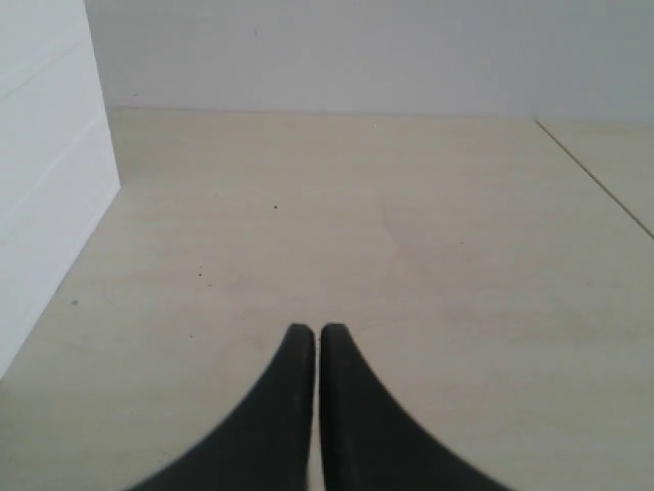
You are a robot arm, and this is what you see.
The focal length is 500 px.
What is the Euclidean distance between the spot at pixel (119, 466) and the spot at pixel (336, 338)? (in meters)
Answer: The distance is about 0.199 meters.
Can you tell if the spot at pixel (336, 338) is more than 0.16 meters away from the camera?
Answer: no
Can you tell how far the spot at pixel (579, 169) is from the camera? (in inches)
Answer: The spot at pixel (579, 169) sits about 22.1 inches away.
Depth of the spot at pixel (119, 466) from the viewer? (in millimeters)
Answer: Estimated at 249 millimeters.
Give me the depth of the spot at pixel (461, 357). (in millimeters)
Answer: It's roughly 320 millimeters from the lens.
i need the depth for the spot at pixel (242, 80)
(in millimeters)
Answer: About 635 millimeters from the camera.
